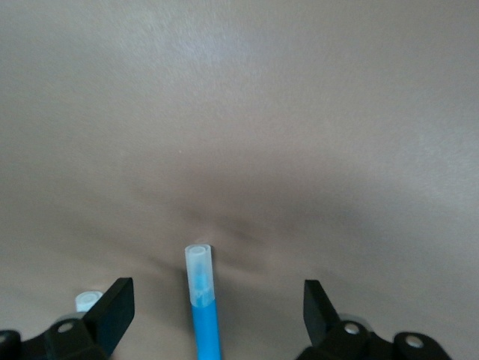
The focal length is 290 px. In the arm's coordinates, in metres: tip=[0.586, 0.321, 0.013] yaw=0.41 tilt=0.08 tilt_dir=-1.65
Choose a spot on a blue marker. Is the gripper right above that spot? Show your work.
Blue marker: at (204, 307)
Where the gripper would land: (224, 271)
Gap right in the image ≈ -0.012 m
Gap up in the image ≈ -0.020 m
Image right, in the arm's axes = (cos(yaw), sin(yaw)) = (cos(0.41), sin(0.41)) = (0.917, 0.399)
Image up, in the arm's axes = (-sin(yaw), cos(yaw)) = (-0.399, 0.917)
Move = gap right × image right + gap up × image up = -0.012 × (0.917, 0.399) + (-0.020) × (-0.399, 0.917) = (-0.003, -0.023) m
New position = tip + move = (0.586, 0.321) + (-0.003, -0.023) = (0.583, 0.298) m
Distance to move = √((-0.003)² + (-0.023)²) = 0.023 m
Lined up (within 0.02 m)? 0.023 ≥ 0.02, so no
